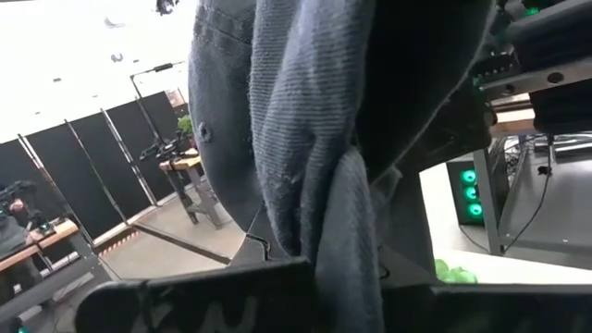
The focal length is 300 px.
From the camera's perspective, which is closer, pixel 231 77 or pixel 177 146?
pixel 231 77

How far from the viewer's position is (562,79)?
0.152 meters

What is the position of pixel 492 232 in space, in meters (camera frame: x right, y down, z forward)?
(0.869, 0.284, 1.325)

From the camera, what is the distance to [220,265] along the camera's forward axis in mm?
2535

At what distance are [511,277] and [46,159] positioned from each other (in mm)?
4350

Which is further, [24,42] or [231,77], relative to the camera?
[24,42]

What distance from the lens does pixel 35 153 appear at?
3.311 m

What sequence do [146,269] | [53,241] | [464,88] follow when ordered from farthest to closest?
[146,269] → [53,241] → [464,88]

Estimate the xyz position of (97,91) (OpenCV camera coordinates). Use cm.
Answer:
(-246.0, -95.7, 363.5)

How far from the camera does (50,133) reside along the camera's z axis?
11.198 feet

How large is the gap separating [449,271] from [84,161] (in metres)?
4.285

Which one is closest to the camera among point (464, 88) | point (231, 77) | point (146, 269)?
point (231, 77)

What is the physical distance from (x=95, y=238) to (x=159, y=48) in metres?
2.567

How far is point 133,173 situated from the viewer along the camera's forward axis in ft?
13.099

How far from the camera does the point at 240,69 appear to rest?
0.102m

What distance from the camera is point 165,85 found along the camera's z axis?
3.815 meters

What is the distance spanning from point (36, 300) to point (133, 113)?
2499 millimetres

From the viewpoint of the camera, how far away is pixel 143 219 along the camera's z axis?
165.73 inches

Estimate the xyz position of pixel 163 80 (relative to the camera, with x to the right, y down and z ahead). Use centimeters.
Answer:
(-171.6, -112.2, 378.9)

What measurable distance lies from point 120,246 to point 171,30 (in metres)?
2.875

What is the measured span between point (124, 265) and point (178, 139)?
4.757ft

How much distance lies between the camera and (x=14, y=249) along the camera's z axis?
2059 mm

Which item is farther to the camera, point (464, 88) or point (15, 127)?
point (15, 127)
